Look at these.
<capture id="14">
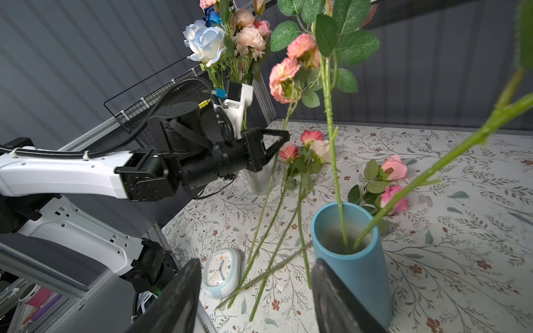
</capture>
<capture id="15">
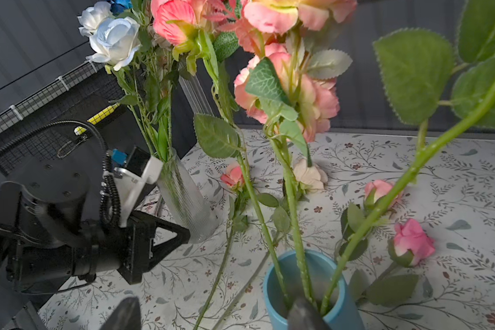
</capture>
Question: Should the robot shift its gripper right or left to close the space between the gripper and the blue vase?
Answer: Right

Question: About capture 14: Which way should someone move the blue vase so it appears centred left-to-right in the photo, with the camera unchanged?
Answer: Left

